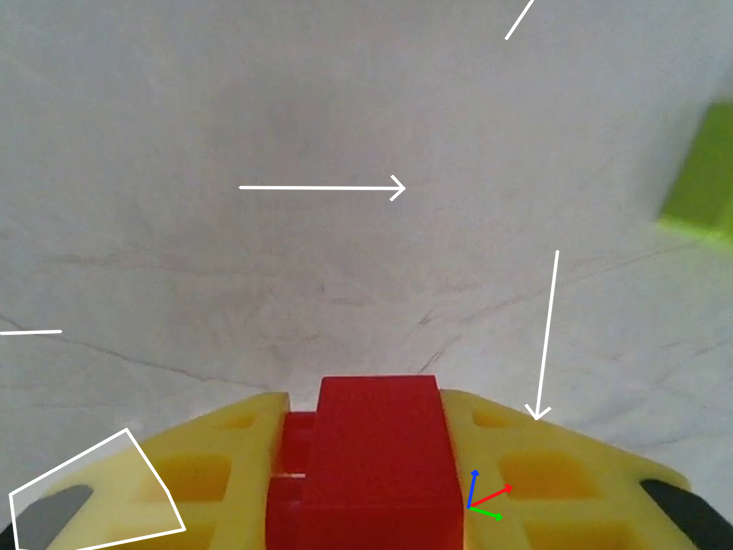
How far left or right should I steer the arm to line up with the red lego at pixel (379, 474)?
0.002 meters to the right
